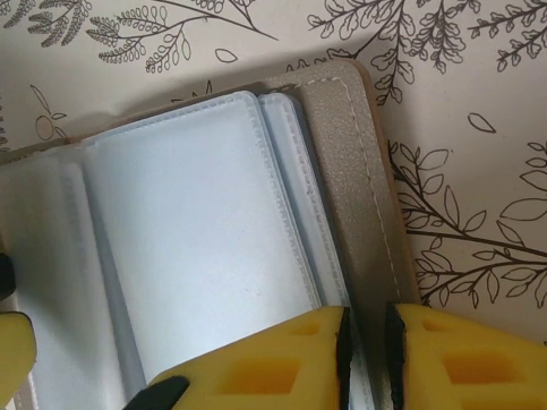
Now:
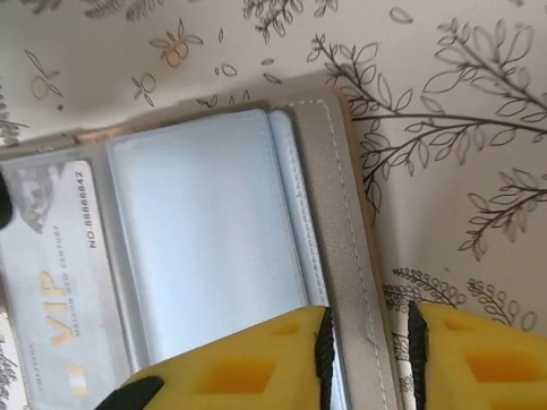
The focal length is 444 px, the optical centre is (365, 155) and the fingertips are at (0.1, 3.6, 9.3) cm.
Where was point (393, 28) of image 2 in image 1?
[470, 136]
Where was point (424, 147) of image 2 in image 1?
[494, 279]
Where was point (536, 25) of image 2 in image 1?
out of view
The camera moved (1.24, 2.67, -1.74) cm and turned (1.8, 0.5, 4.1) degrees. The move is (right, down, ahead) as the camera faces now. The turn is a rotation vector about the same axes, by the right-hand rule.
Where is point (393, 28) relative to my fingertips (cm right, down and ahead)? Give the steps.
Match in image 1: (470, 136)
Lens distortion: small
With the camera's turn undone = (470, 136) rotated by (-1.8, -0.5, -4.1) degrees = (465, 143)
Parallax in y = 143 - 28 = 115 px
Pixels from centre = 143 - 155 = -12 px
Depth = (focal length * move down - pixels from centre * move ahead) / parallax = (444 * 2.67 - (-12) * (-1.74)) / 115 = (1185.48 - 20.88) / 115 = 1164.6 / 115 = 10.1 cm
Right of the camera = (x - centre x) * depth / focal length = (393 - 365) * 10.1 / 444 = 0.6 cm
Down from the camera = (y - centre y) * depth / focal length = (28 - 155) * 10.1 / 444 = -2.9 cm
From the fingertips = (right, down, depth) - fingertips = (0.6, -2.9, 10.1) - (0.1, 3.6, 9.3) = (0.5, -6.5, 0.8) cm
Between the fingers? no
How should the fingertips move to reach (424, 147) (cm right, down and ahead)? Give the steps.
Match in image 1: (494, 279)
Lens distortion: small
With the camera's turn undone = (494, 279) rotated by (-1.8, -0.5, -4.1) degrees = (500, 284)
Parallax in y = 284 - 147 = 137 px
Pixels from centre = 284 - 155 = 129 px
Depth = (focal length * move down - pixels from centre * move ahead) / parallax = (444 * 2.67 - 129 * (-1.74)) / 137 = (1185.48 - (-224.46)) / 137 = 1409.94 / 137 = 10.3 cm
Right of the camera = (x - centre x) * depth / focal length = (424 - 365) * 10.3 / 444 = 1.4 cm
Down from the camera = (y - centre y) * depth / focal length = (147 - 155) * 10.3 / 444 = -0.2 cm
From the fingertips = (right, down, depth) - fingertips = (1.4, -0.2, 10.3) - (0.1, 3.6, 9.3) = (1.3, -3.8, 1.0) cm
Between the fingers? no
